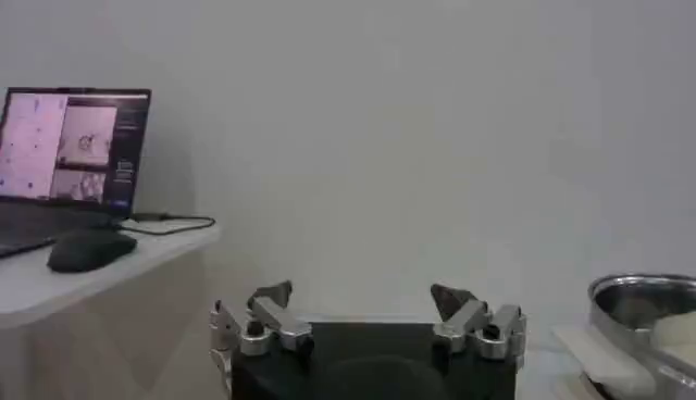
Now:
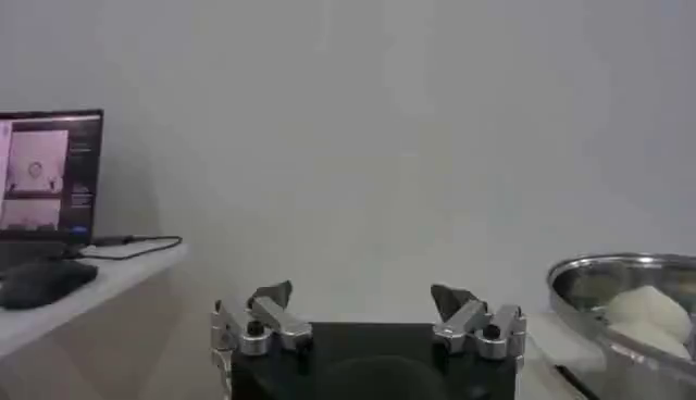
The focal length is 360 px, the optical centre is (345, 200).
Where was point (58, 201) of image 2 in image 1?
[103, 175]
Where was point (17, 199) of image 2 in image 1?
[66, 170]
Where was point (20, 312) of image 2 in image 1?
[63, 275]
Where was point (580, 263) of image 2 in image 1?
[625, 280]
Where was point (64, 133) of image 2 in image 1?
[113, 110]
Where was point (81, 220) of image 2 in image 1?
[122, 194]
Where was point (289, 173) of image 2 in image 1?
[324, 164]
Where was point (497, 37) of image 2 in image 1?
[552, 37]
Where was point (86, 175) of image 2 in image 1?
[130, 152]
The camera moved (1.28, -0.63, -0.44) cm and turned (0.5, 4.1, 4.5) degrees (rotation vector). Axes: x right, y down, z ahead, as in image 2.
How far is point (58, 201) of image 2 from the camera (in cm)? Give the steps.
Same point in image 1: (103, 175)
Lens distortion: small
Without the rotation = (103, 175) rotated by (-0.5, -4.1, -4.5) degrees = (63, 198)
Shift in x = 63 − 58 = 5 px, too small to triangulate
Depth by eye ≈ 66.7 cm
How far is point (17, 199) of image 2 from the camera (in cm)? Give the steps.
Same point in image 1: (66, 170)
Lens distortion: small
Without the rotation = (66, 170) rotated by (-0.5, -4.1, -4.5) degrees = (21, 196)
Shift in x = 21 − 17 = 4 px, too small to triangulate
Depth by eye ≈ 68.8 cm
